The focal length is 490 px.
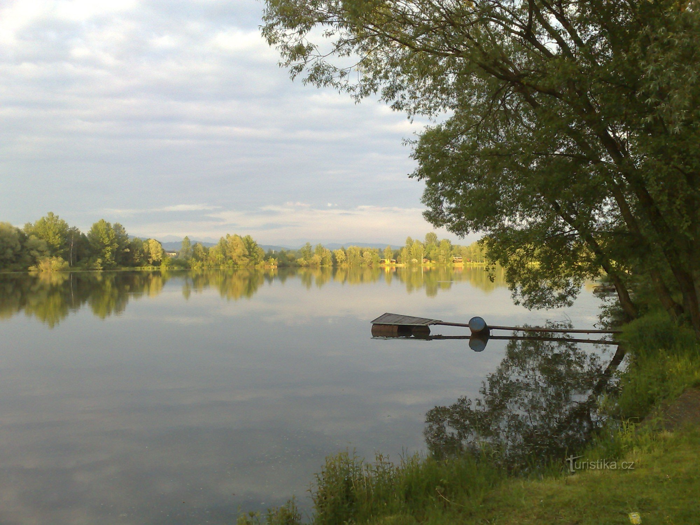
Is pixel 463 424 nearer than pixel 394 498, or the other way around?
pixel 394 498

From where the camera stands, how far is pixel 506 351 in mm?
17688

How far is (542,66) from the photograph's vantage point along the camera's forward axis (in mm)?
11109

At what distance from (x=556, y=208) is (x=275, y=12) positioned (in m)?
7.70

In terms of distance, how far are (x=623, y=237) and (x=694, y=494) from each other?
7.18 m

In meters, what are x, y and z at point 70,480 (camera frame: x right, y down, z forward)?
(-4.46, 3.48, 7.82)

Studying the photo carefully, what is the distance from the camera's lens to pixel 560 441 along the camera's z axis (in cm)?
869

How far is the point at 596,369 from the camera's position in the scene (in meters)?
14.5

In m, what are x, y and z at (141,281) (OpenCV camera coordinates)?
(-27.03, 2.48, 63.59)

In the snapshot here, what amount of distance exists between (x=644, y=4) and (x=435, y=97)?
5.36 metres

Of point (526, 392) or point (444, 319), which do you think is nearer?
point (526, 392)

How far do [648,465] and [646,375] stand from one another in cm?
516

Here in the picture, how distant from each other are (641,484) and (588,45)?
877 centimetres

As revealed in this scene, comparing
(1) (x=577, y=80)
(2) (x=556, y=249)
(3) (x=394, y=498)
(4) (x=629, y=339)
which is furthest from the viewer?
(4) (x=629, y=339)

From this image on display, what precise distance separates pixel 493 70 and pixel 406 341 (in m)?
12.9

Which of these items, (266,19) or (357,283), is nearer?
(266,19)

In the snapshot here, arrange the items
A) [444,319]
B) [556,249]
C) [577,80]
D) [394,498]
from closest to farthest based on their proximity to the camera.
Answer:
[394,498]
[577,80]
[556,249]
[444,319]

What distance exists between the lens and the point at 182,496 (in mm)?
7230

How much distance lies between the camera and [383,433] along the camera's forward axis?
31.7 ft

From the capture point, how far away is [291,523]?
6.00 m

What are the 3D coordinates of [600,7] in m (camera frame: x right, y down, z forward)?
(4.76, -4.85, 9.32)

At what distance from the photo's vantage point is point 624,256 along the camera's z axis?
1088 cm

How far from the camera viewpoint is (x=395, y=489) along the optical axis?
20.5 feet
